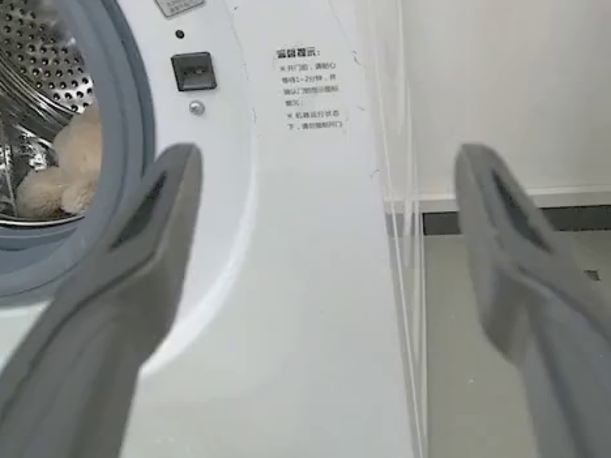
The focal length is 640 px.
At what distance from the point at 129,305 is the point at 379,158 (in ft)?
0.923

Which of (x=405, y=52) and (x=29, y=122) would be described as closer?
(x=29, y=122)

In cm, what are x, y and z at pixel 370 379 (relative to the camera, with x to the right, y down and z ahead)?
(4.3, 9.8, 44.5)

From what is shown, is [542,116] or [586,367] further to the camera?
[542,116]

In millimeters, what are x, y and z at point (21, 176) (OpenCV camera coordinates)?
(-287, -53, 653)

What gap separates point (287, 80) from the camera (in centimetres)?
32.8

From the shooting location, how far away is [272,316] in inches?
16.73

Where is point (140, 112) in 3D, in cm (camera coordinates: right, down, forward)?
(-9.8, -6.9, 37.5)

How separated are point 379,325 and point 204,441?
7.18 inches

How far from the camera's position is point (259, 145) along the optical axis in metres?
0.354

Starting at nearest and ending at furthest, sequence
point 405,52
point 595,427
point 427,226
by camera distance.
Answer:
1. point 595,427
2. point 405,52
3. point 427,226

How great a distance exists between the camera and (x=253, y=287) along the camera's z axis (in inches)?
16.25

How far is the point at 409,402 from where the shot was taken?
18.19 inches

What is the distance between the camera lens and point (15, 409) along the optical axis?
6.8 cm

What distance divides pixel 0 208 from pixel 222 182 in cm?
32.0

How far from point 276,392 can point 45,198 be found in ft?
1.012

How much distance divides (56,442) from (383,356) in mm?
377

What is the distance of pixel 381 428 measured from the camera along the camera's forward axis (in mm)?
472

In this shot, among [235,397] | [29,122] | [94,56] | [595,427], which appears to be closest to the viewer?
[595,427]

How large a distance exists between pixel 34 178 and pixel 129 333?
608 millimetres

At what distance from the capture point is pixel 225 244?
41.8 centimetres

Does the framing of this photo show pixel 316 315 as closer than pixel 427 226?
Yes

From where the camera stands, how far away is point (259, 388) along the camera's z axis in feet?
1.528
